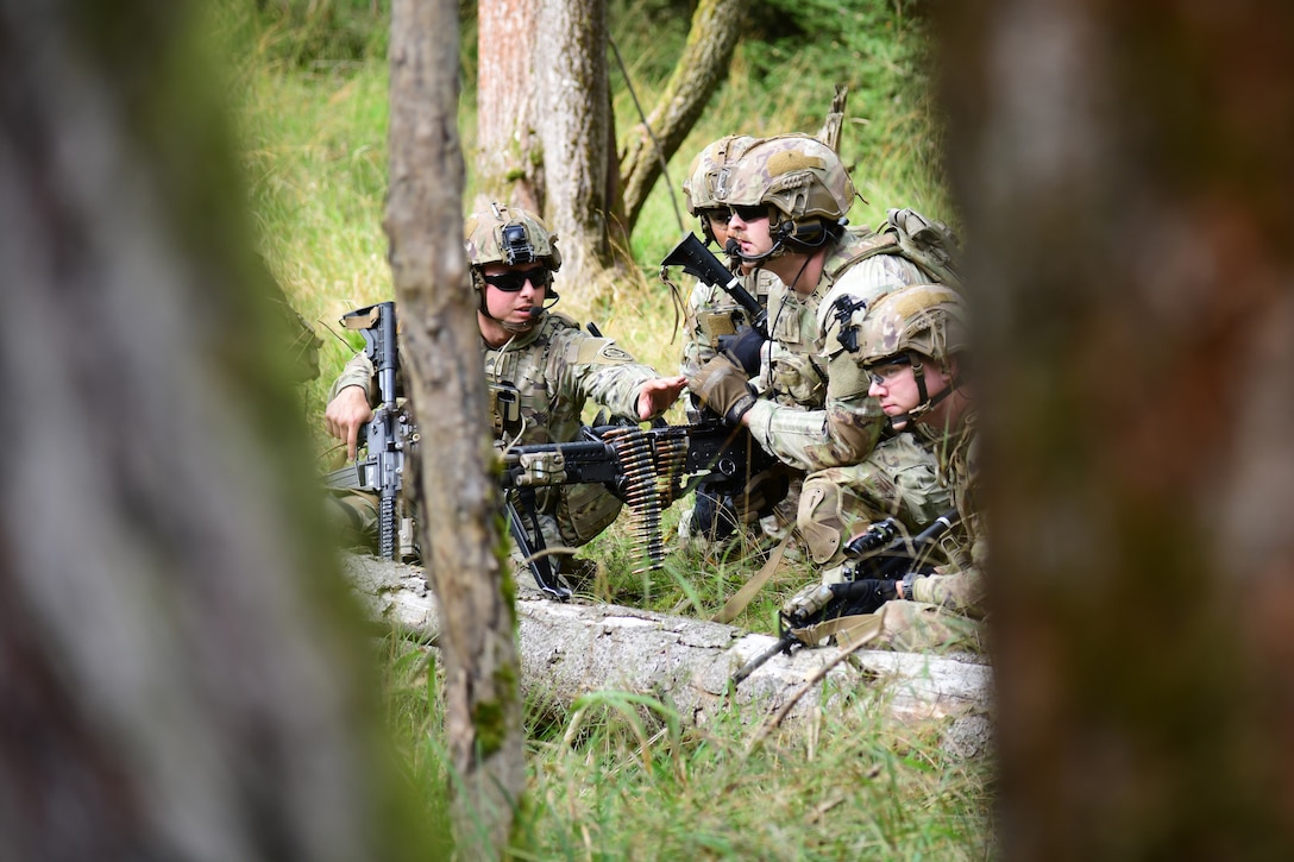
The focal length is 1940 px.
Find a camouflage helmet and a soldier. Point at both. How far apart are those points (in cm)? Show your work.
Camouflage helmet: pixel (790, 178), depth ≈ 417.8 cm
Soldier: pixel (817, 345), depth ≈ 410.9 cm
Difference in the image plane ≈ 36.3 cm
Depth difference = 417.8 − 410.9 = 6.9 cm
Total distance = √(difference in the image plane² + depth difference²) = √(36.3² + 6.9²) = 36.9 cm
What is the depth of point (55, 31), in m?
1.908
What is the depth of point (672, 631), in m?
3.206
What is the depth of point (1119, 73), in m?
1.853
